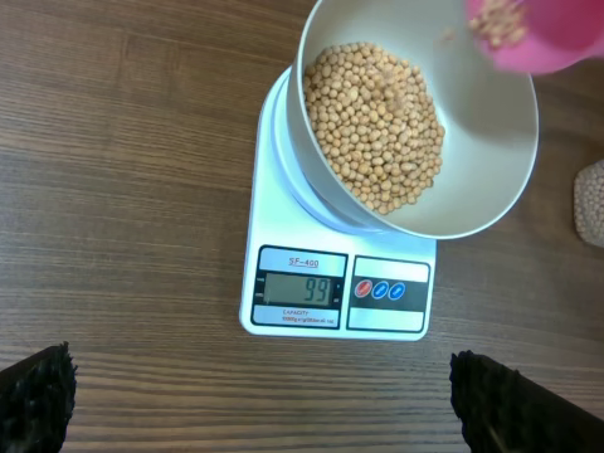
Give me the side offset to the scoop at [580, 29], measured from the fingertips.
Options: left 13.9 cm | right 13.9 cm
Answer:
right 13.9 cm
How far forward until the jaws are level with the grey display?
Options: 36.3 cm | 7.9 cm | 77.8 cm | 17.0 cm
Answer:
17.0 cm
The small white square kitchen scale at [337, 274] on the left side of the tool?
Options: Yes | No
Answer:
No
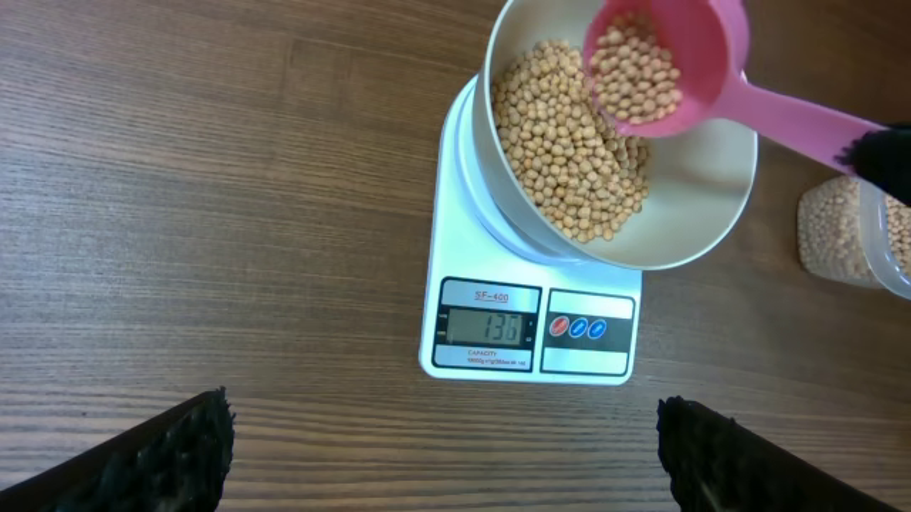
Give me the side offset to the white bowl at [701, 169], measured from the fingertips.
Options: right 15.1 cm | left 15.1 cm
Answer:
right 15.1 cm
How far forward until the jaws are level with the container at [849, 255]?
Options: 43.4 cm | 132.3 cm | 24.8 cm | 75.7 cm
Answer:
24.8 cm
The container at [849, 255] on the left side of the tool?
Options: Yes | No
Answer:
No
